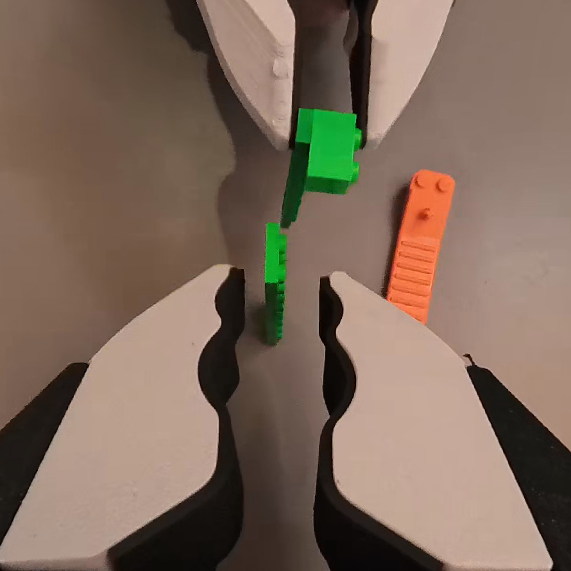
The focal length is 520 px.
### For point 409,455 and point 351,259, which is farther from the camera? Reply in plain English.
Of point 409,455 and point 351,259, the one farther from the camera is point 351,259.

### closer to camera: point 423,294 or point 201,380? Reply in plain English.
Of point 423,294 and point 201,380, nearest the camera position is point 201,380.

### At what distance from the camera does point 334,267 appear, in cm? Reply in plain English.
The scene depth at point 334,267 is 19.5 centimeters.

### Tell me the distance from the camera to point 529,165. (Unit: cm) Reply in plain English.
The depth of point 529,165 is 21.1 centimeters.

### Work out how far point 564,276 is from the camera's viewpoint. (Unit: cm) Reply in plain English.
The camera sees point 564,276 at a depth of 19.5 centimeters.

